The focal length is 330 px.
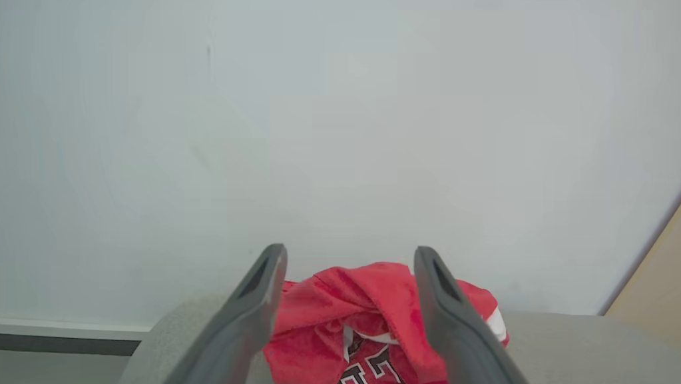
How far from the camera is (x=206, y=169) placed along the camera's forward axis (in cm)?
56.3

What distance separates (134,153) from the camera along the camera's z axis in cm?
52.6

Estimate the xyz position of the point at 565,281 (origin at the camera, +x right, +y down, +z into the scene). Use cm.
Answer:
(71.6, 28.1, 96.4)

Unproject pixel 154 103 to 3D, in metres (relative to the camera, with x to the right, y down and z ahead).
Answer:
(-0.278, -0.131, 0.511)

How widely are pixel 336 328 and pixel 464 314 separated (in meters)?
0.19

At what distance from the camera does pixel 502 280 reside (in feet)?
2.86

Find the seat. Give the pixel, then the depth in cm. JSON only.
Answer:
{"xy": [561, 381], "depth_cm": 36.1}

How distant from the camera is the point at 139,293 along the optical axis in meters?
0.60

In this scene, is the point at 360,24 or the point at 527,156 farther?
the point at 527,156

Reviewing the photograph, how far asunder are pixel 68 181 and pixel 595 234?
1.26 m

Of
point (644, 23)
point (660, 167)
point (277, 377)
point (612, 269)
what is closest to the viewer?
point (277, 377)

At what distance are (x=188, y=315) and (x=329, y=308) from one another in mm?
212

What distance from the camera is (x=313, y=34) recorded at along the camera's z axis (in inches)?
21.29

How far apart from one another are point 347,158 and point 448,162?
0.22 m

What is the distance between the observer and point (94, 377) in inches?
22.20

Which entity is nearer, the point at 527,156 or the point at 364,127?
the point at 364,127

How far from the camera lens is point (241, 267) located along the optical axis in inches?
25.20

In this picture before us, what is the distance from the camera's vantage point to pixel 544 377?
1.186 ft
